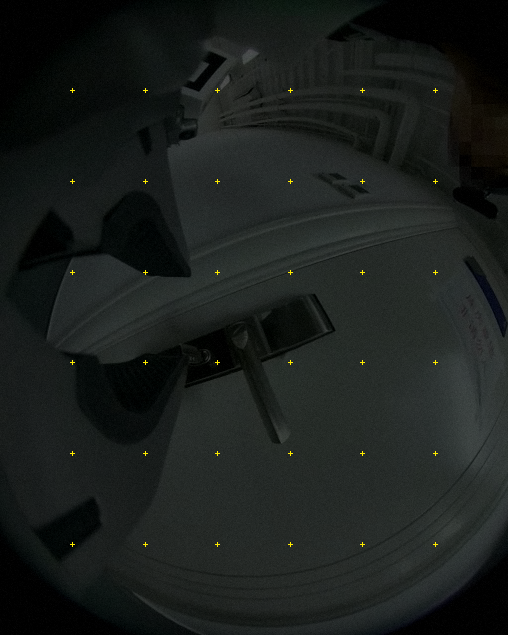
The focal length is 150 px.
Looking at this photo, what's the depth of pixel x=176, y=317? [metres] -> 0.253 m.
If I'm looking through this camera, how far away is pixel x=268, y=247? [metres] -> 0.262 m.
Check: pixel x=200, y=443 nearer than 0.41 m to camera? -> Yes.
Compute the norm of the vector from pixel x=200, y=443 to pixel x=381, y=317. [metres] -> 0.338 m.
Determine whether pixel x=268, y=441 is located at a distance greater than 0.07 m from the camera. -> Yes.
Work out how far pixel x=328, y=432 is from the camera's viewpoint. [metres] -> 0.158 m.
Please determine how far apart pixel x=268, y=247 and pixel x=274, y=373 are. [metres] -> 0.217 m.
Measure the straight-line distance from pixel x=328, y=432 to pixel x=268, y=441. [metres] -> 0.081 m.
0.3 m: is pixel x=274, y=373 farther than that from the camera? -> No.
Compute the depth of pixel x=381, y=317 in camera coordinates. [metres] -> 0.203 m.
